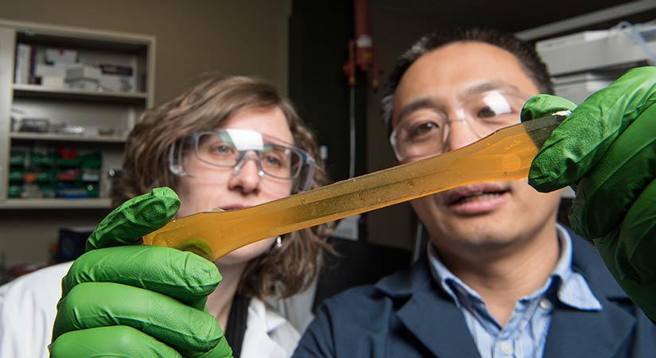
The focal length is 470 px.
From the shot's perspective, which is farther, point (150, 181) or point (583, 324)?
point (150, 181)

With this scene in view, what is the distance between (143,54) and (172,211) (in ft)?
11.6

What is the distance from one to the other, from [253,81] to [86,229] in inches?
96.1

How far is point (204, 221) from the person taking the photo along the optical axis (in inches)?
27.5

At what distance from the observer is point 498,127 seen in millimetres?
1171

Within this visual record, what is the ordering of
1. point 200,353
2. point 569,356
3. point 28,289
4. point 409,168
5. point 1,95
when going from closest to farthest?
1. point 409,168
2. point 200,353
3. point 569,356
4. point 28,289
5. point 1,95

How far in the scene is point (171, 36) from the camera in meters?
4.12

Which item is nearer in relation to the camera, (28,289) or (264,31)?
(28,289)

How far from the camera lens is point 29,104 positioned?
3.56 metres

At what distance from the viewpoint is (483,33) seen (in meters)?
1.38

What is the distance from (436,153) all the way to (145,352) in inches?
32.8

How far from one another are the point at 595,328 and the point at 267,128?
0.95 meters

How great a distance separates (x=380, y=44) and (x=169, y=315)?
4419 mm

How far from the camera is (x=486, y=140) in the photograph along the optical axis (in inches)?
23.6

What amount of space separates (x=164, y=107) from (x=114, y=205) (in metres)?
0.37

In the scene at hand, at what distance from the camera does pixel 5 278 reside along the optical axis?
325 centimetres

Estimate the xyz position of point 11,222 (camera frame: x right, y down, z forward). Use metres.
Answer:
(-2.44, 0.33, 3.64)

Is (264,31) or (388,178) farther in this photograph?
(264,31)

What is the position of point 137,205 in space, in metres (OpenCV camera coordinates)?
(-0.27, 0.04, 0.68)

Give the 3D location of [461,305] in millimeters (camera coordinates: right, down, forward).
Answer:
(352, 332, 1244)

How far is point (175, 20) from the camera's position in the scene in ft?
13.5

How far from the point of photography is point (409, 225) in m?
4.77

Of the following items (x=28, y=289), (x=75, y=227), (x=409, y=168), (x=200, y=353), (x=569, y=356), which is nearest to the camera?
(x=409, y=168)
